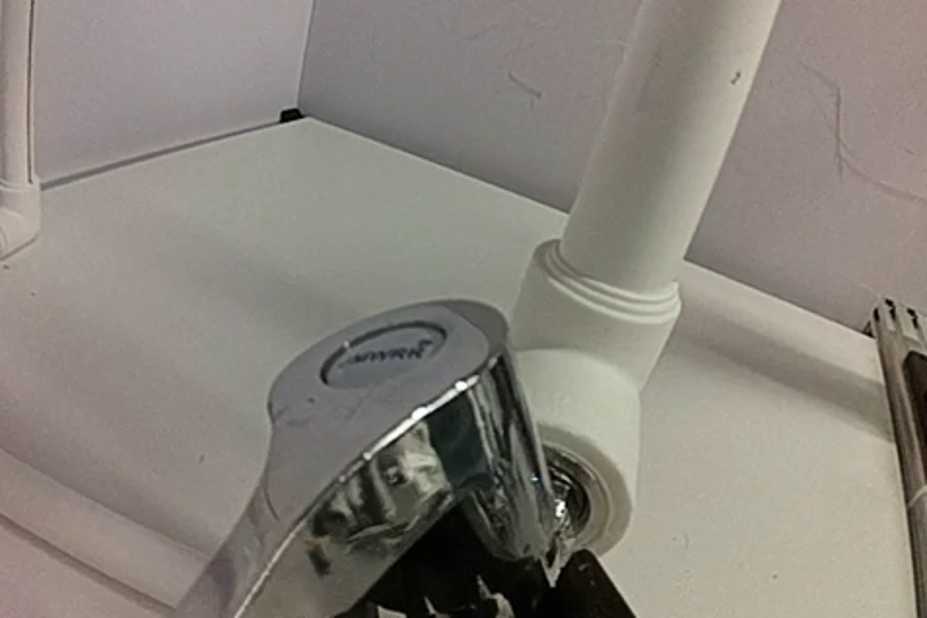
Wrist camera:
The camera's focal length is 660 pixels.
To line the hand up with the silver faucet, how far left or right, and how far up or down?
0.7 centimeters left and 4.1 centimeters up

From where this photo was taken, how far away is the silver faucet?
6.5 centimeters

